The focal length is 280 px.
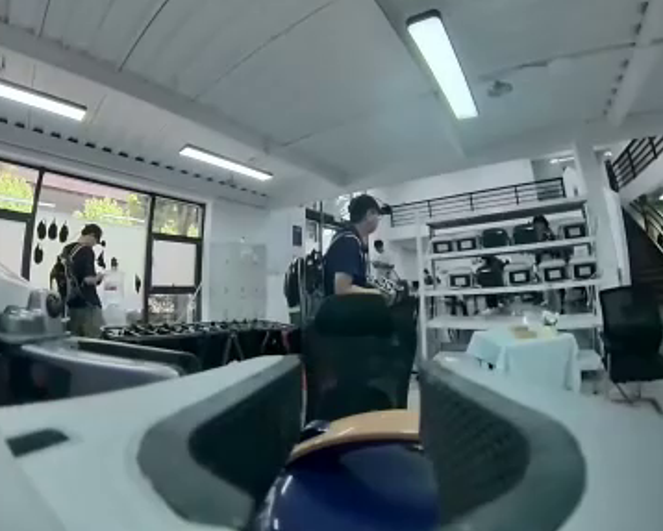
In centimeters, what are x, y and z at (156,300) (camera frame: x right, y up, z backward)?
(-261.2, -57.6, -392.0)

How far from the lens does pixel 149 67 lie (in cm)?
168.2

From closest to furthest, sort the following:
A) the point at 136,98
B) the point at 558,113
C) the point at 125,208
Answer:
the point at 136,98 → the point at 558,113 → the point at 125,208

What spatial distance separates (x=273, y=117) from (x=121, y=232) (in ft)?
9.06

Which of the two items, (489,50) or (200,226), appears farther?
(200,226)

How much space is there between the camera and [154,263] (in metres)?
3.87

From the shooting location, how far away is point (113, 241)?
340.5cm

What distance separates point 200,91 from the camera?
6.780 feet

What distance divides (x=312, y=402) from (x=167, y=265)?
374.3 cm

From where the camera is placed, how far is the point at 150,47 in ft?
4.85

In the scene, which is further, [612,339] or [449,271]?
[449,271]

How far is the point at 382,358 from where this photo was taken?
1132mm

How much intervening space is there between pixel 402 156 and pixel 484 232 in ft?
4.80

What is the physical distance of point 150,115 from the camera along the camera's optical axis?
2.30 m

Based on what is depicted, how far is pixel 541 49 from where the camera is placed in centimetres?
138.3

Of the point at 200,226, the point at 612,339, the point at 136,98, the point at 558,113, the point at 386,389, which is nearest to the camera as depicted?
the point at 386,389

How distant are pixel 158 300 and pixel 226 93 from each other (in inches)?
125.84

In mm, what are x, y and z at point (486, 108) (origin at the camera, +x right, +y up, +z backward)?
(1534, 1548, -2249)

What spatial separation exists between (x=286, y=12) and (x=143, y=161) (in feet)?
10.13

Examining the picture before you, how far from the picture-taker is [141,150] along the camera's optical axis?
9.911 feet

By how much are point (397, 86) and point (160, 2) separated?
187.7cm

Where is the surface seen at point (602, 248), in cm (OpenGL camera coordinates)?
(274.9, 7.6, -210.7)
